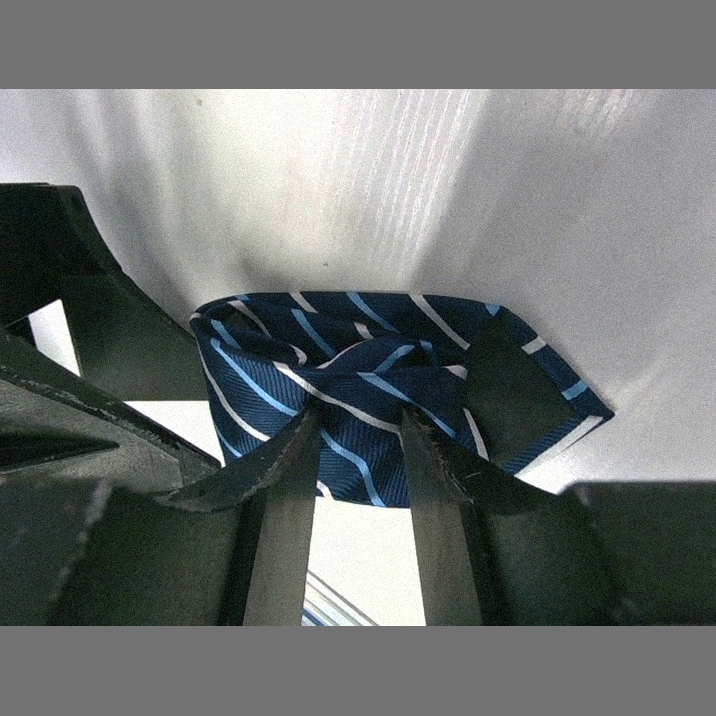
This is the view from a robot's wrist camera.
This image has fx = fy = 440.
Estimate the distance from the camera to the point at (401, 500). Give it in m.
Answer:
0.163 metres
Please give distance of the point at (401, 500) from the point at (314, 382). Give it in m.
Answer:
0.056 metres
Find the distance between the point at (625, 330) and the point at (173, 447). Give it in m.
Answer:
0.153 metres
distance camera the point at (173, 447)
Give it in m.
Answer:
0.157 metres
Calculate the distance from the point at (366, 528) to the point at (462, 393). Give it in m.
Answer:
0.143 metres
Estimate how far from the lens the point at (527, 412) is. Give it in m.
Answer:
0.145 metres
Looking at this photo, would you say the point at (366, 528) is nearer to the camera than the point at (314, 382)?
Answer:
No
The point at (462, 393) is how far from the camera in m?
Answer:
0.153 metres
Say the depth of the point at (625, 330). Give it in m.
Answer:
0.119 metres
